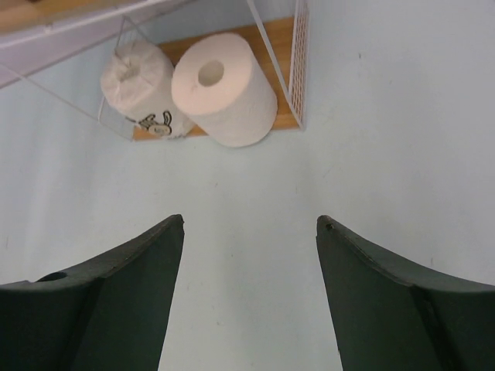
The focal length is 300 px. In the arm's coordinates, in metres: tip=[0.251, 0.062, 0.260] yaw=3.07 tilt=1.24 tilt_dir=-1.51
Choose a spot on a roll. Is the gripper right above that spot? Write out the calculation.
Roll: pixel (222, 89)
Going straight down, the gripper lands at: (319, 258)
Error right in the image ≈ -0.077 m
Error up in the image ≈ 0.180 m
Image right, in the arm's axes = (cos(yaw), sin(yaw)) = (cos(3.07), sin(3.07)) = (-0.997, 0.072)
Image up, in the arm's axes = (-sin(yaw), cos(yaw)) = (-0.072, -0.997)
Move = error right * image right + error up * image up = -0.077 * (-0.997, 0.072) + 0.180 * (-0.072, -0.997) = (0.064, -0.185) m
New position = tip + move = (0.251, 0.062) + (0.064, -0.185) = (0.315, -0.123) m
Distance to move = sqrt(0.064^2 + (-0.185)^2) = 0.196 m
Lined up (within 0.02 m)? 0.196 >= 0.02, so no
